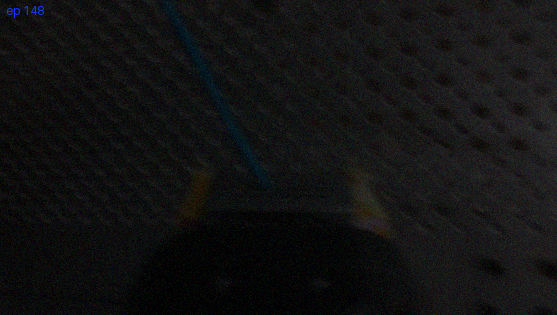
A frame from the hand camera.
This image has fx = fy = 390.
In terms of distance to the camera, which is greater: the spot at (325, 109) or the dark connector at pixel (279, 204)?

The spot at (325, 109).

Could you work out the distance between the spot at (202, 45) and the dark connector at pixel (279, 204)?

20.1 cm.

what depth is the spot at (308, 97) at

26.0 cm.

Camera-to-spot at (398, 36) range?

24.2 cm.

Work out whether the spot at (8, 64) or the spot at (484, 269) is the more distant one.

The spot at (8, 64).

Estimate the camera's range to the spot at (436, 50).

23.8 cm.

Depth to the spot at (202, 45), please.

27.6 cm.

